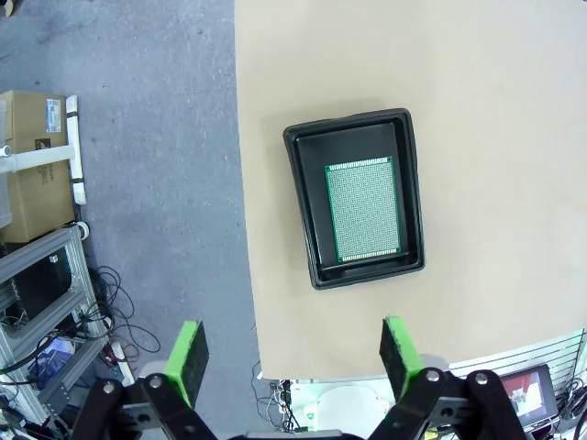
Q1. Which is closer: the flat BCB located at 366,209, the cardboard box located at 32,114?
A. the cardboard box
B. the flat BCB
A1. B

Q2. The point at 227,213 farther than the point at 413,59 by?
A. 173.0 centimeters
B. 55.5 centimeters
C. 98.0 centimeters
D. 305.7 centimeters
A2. C

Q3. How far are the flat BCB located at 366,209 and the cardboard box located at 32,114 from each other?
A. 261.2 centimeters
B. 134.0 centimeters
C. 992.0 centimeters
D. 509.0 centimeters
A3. B

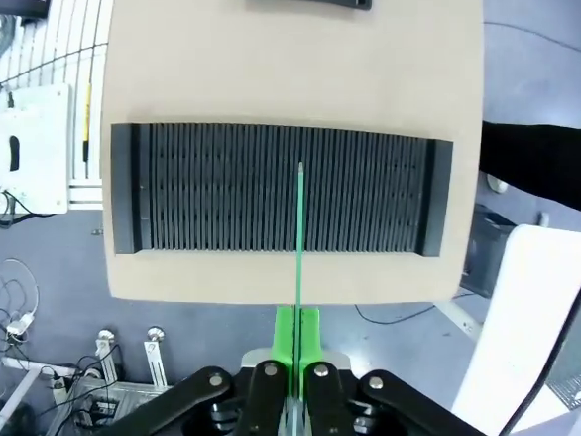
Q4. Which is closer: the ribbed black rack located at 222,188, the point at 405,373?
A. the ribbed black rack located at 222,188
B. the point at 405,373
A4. A

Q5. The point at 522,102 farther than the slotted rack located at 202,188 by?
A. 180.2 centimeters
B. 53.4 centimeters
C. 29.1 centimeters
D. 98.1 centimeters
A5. D

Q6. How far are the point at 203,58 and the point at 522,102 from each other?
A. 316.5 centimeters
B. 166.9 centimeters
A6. B

